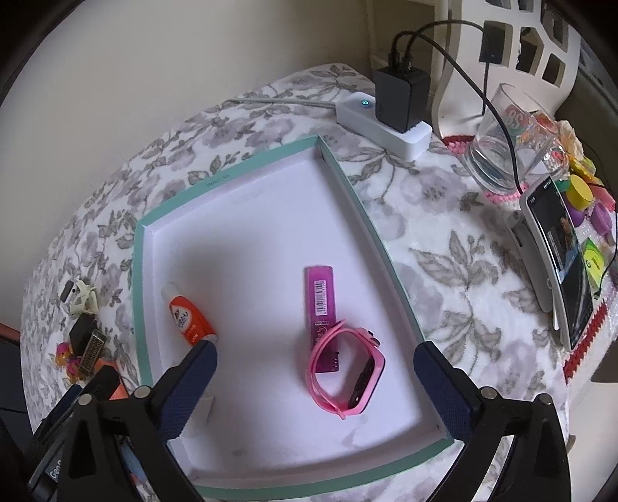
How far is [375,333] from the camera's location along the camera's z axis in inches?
6.69

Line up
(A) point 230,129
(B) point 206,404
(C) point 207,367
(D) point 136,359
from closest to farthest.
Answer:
1. (C) point 207,367
2. (B) point 206,404
3. (D) point 136,359
4. (A) point 230,129

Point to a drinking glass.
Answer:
(486, 149)

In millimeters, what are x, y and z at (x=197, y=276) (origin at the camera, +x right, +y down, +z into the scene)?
(-112, 4, 212)

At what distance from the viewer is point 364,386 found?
144mm

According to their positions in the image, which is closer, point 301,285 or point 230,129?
point 301,285

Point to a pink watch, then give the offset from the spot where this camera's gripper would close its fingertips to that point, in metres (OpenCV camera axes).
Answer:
(347,374), offset (0.024, 0.039, 0.033)

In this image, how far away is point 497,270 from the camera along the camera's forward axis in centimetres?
16.8

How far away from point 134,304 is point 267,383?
5.97 inches

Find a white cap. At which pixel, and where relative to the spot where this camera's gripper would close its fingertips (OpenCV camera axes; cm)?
(170,291), offset (-13.4, -1.8, 6.4)

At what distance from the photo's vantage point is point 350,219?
0.673ft

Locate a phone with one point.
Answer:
(560,258)

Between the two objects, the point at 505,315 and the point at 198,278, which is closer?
the point at 505,315

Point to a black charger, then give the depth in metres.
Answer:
(402, 100), 0.163 metres

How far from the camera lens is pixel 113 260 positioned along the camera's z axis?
0.252m

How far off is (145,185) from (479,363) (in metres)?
0.476

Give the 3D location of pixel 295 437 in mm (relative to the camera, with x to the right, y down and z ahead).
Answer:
(-14, 128, 151)

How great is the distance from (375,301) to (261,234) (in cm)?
11.8

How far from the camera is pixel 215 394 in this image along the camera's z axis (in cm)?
17.2

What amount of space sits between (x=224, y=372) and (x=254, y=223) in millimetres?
139

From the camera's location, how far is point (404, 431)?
0.459 feet

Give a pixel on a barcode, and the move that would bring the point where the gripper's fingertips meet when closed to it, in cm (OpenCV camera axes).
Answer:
[320,305], offset (0.4, -1.2, 4.3)

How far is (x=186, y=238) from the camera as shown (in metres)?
0.231
